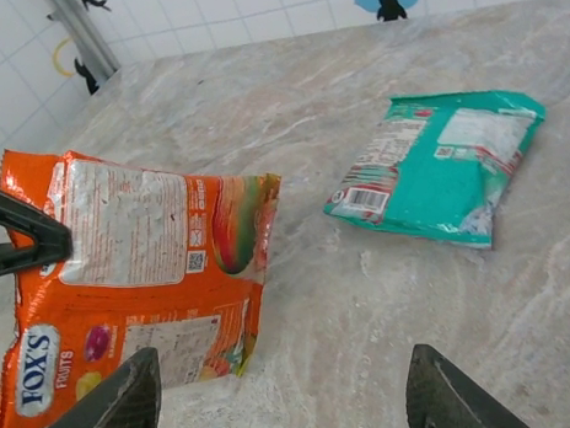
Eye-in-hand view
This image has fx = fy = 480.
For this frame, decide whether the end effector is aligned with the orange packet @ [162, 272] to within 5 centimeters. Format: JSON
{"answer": false}
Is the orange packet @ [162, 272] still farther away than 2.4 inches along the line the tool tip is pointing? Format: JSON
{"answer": true}
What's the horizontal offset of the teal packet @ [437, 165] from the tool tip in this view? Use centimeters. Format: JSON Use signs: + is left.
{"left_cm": -11.7}
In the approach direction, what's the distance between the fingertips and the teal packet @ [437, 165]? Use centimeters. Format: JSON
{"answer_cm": 26.6}
